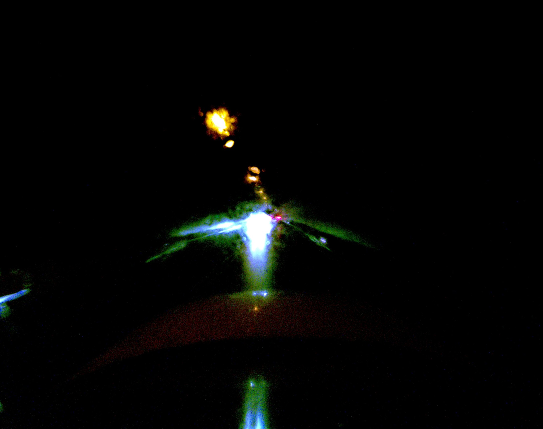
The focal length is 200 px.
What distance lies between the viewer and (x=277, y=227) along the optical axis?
97.1 ft

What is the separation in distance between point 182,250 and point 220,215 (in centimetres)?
2008

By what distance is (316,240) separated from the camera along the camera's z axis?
33.0 ft

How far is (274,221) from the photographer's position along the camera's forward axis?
29.7 meters

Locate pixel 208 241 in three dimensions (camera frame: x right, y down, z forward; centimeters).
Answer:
(-211, 87, 640)

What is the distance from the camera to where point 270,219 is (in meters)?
29.7

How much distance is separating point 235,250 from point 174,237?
4.40m

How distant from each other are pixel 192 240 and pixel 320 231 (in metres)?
10.5

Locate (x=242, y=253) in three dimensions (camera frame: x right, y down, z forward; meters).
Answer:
(-1.34, 1.65, 8.35)

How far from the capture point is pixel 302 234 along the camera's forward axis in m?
14.8

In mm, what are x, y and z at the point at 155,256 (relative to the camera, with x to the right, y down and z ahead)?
(-2414, 871, 4111)

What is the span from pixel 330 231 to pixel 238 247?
246 inches

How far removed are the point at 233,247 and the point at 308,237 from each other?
5.18 meters

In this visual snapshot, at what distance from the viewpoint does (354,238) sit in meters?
9.06

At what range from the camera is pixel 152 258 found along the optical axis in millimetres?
3924

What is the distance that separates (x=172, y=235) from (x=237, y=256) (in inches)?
131

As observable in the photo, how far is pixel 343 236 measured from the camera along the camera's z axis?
1046cm

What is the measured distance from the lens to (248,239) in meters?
12.2
